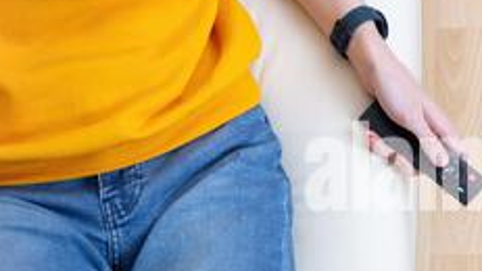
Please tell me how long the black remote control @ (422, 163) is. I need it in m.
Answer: Somewhere around 0.15 m.
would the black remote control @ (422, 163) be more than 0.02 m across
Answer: Yes
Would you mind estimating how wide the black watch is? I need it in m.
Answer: That'd be about 0.04 m.
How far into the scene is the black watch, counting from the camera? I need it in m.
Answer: The black watch sits about 1.66 m away.
